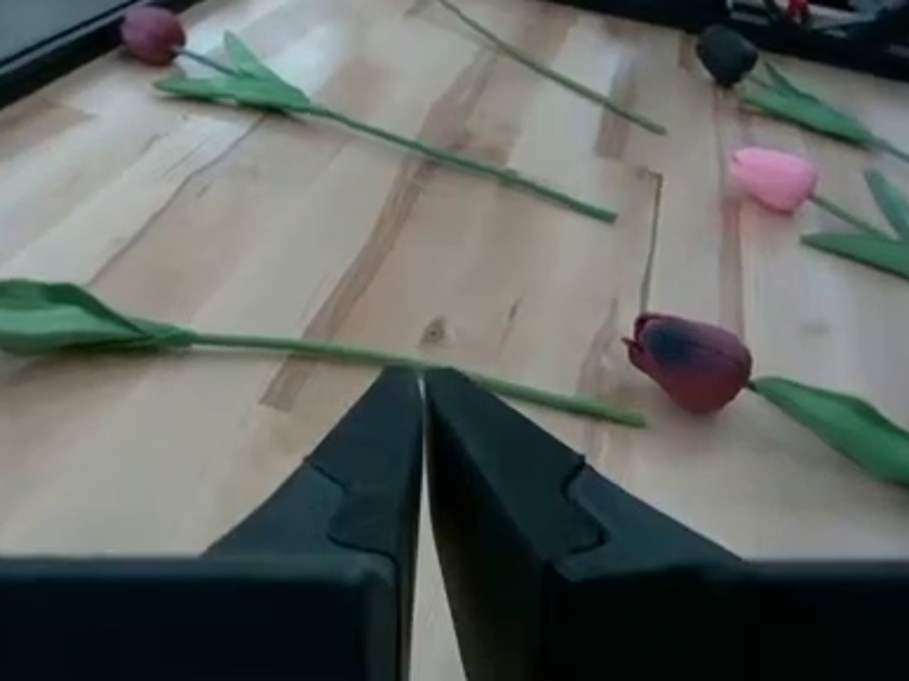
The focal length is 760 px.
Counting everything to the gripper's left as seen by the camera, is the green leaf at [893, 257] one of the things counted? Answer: no
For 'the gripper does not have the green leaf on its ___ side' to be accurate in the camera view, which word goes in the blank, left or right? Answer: left
